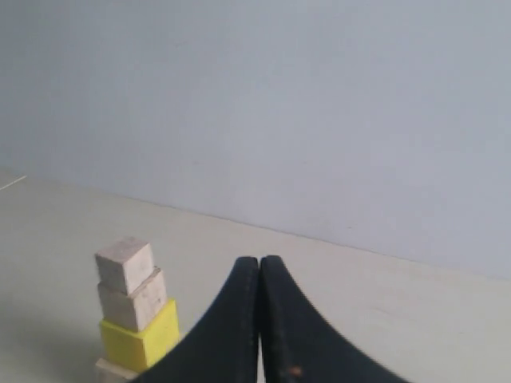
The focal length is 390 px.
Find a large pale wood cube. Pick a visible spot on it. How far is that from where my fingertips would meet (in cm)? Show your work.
Where the fingertips would meet: at (258, 286), depth ~ 12.0 cm
Large pale wood cube: at (124, 263), depth ~ 38.1 cm
Ahead = object depth - fingertip depth = 38.1 - 12.0 = 26.1 cm
Right of the fingertips ~ -12.6 cm
Down from the fingertips ~ 5.1 cm
Total distance = sqrt(ahead**2 + right**2 + down**2) = sqrt(26.1**2 + (-12.6)**2 + 5.1**2) = 29.4 cm
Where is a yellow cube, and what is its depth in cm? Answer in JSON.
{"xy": [136, 351], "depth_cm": 42.5}
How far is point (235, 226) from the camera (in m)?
0.822
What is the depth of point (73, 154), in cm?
96.8
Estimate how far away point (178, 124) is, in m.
0.802
